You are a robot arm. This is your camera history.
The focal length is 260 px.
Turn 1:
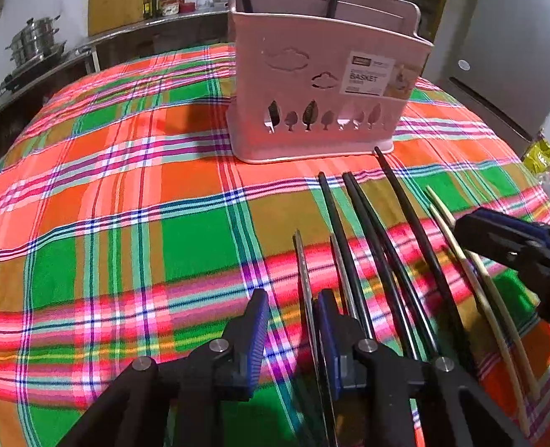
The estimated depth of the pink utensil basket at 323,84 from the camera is 0.151 m.
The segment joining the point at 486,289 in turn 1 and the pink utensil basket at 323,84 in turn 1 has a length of 0.181 m.
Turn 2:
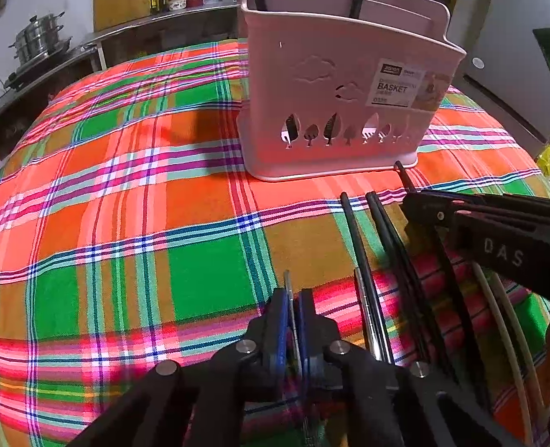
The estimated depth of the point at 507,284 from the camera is 0.126 m.
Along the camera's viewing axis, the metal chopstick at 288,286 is 0.127 m out.
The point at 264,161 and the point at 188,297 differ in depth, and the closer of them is the point at 188,297.
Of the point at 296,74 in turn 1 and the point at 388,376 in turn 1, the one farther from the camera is the point at 296,74 in turn 1.
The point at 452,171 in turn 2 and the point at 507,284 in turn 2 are 0.112 m apart.
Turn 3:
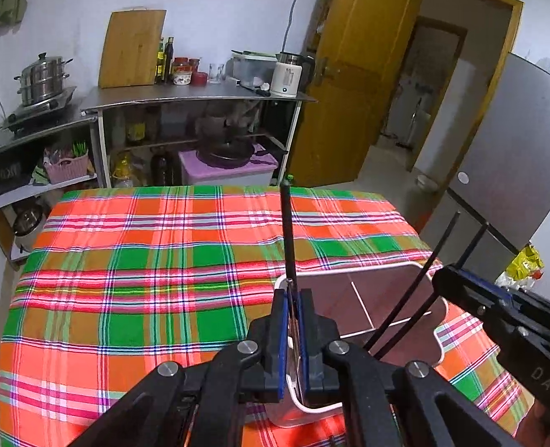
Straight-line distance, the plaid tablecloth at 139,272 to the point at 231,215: 0.193 m.
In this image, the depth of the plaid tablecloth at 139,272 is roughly 0.299 m.
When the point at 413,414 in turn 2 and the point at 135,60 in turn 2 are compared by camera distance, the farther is the point at 135,60 in turn 2.
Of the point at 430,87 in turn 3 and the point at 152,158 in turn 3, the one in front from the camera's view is the point at 152,158 in turn 3.
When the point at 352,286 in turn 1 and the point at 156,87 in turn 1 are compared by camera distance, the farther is the point at 156,87 in turn 1.
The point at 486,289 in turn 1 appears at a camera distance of 0.128 m.
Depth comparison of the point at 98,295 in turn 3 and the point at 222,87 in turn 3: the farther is the point at 222,87 in turn 3.
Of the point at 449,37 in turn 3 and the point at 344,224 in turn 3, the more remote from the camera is the point at 449,37 in turn 3.
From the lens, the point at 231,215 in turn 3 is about 0.443 m away.
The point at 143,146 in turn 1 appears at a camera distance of 0.191 m.
